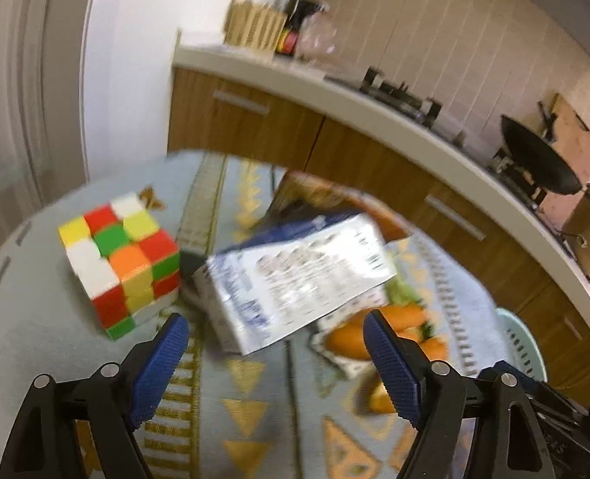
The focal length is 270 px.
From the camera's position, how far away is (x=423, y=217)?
46.1 centimetres

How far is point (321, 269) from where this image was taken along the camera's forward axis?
0.558 ft

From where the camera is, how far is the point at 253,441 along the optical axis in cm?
12.0

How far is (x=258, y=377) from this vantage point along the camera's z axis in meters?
0.150

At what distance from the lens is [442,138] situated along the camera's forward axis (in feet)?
1.454

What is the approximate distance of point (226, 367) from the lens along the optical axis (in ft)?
0.482

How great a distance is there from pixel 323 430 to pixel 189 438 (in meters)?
0.083

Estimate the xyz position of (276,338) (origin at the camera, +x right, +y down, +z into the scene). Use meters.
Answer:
(-0.009, 0.052, 0.134)

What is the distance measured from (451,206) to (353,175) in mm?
196

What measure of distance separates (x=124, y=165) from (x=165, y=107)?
17.8cm

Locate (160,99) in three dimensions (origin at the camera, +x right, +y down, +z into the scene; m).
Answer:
(-0.320, -0.347, 0.522)

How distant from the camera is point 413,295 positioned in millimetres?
221

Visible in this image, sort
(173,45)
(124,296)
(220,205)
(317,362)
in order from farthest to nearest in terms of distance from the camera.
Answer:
(173,45) > (220,205) > (317,362) > (124,296)

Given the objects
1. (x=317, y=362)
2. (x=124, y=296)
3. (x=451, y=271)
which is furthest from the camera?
(x=451, y=271)

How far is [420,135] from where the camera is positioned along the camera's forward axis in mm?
380

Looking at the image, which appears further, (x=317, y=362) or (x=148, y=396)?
(x=317, y=362)

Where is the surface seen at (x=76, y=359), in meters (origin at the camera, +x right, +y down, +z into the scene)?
(-0.130, 0.072, 0.106)

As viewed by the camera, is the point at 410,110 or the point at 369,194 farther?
the point at 410,110

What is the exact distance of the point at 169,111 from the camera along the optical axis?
1.877 ft

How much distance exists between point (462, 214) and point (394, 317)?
1.157 ft

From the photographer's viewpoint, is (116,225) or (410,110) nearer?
(116,225)

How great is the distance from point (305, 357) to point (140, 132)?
62.4 centimetres

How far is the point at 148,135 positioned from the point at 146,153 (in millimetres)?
53
